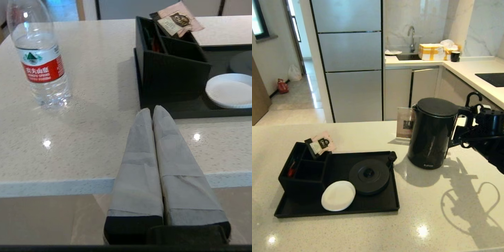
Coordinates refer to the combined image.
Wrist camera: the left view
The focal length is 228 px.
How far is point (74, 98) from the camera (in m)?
0.431
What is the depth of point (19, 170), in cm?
31.8
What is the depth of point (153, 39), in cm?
44.2
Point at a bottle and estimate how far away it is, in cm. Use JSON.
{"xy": [41, 59], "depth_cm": 30.4}
